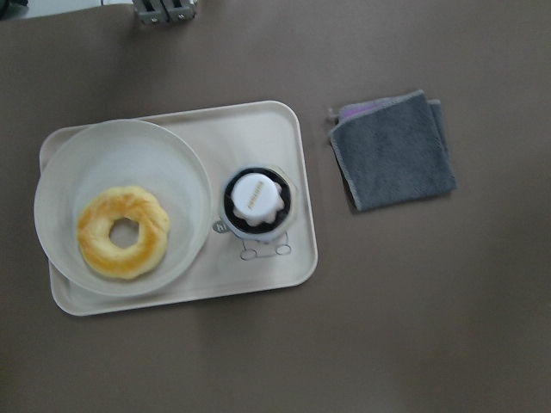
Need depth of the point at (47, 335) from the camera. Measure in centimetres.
46.6 centimetres
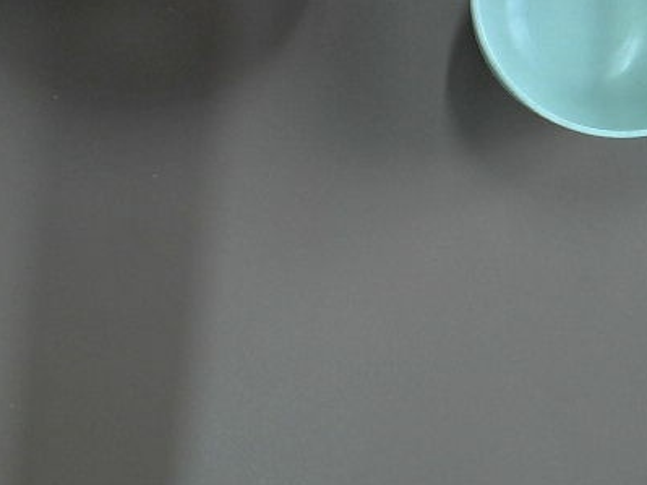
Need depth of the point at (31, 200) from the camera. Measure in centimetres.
39.2 centimetres
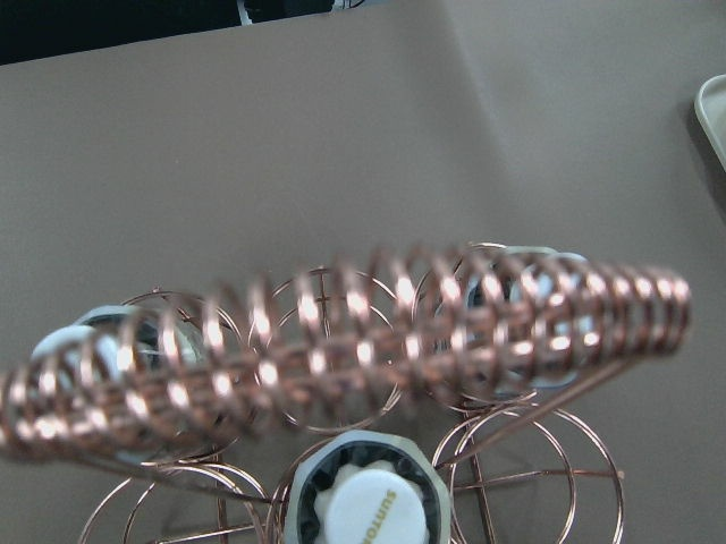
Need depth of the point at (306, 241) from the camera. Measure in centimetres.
41.3 centimetres
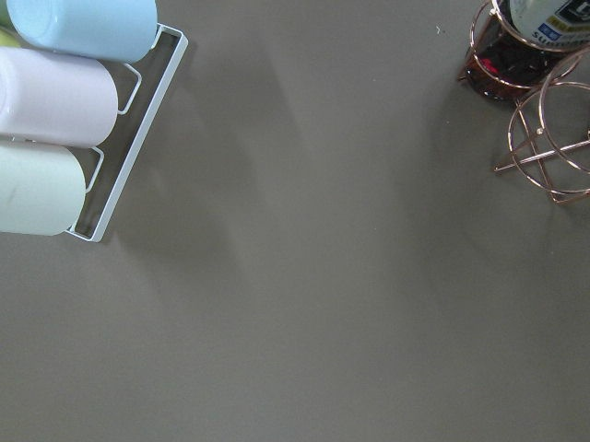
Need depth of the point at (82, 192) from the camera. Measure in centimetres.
34.4 centimetres
